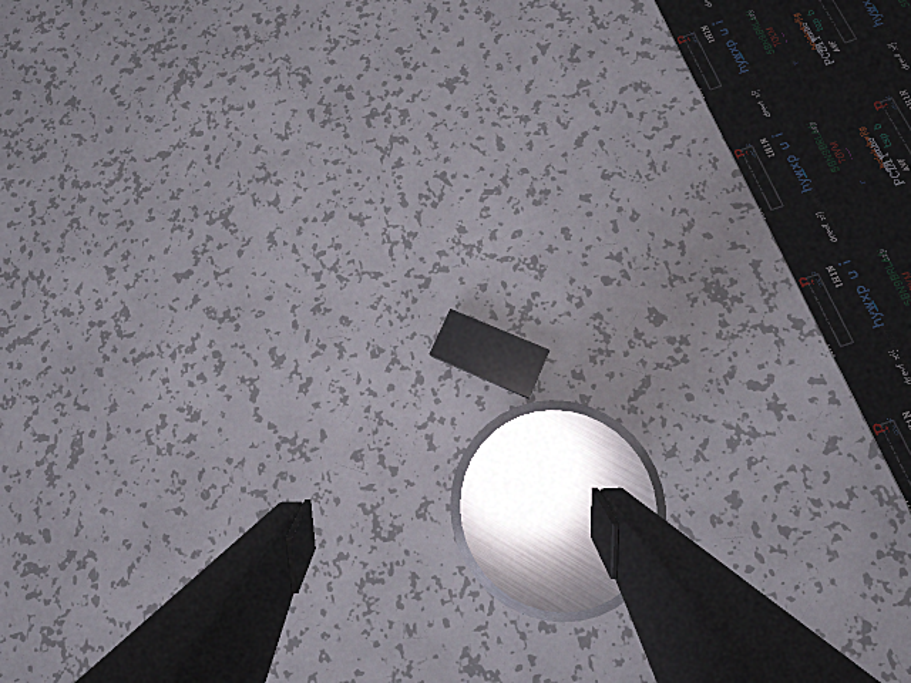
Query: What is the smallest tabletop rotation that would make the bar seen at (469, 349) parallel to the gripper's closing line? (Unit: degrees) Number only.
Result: 27
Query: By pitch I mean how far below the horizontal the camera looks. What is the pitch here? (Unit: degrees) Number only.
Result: 76
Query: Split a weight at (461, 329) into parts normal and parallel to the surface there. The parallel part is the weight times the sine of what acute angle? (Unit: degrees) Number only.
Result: 0
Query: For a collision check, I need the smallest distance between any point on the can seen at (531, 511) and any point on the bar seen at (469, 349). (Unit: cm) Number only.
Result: 1.2
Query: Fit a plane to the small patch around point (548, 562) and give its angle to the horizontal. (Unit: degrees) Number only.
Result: 0
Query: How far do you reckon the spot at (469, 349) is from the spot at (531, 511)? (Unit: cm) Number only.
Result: 13.2
